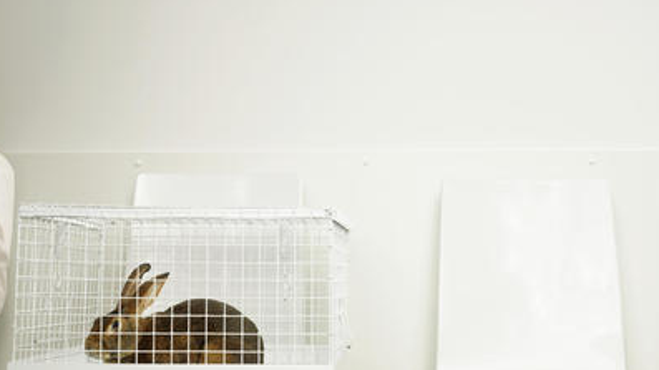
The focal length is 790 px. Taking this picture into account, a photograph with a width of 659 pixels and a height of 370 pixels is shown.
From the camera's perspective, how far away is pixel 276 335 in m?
1.80

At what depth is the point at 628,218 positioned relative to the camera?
2.09m

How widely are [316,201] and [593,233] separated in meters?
0.73

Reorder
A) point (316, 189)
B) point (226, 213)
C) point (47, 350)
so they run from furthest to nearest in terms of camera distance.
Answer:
1. point (316, 189)
2. point (47, 350)
3. point (226, 213)

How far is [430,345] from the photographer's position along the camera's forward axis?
2.09m

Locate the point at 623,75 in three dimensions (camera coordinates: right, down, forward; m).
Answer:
(0.80, -0.30, 2.14)

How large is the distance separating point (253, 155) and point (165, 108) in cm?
29

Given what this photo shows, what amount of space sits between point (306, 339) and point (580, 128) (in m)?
0.93

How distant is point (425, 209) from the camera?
2134 millimetres

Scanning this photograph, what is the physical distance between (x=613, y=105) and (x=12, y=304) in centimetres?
172

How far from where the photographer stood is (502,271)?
1992 mm

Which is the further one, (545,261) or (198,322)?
(545,261)

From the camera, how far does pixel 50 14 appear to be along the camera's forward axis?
229 cm

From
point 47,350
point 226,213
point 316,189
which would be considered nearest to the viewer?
point 226,213

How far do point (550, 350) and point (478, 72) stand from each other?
0.77 m

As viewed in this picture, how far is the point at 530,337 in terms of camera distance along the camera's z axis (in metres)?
1.93

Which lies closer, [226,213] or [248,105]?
[226,213]

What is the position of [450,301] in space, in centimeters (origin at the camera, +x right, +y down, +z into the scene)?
(30, 29, 197)

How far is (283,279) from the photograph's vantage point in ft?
6.26

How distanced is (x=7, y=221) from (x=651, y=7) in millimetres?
1800

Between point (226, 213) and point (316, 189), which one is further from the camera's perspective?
point (316, 189)

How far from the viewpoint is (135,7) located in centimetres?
227

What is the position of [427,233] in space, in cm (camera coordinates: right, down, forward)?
(26, 13, 213)
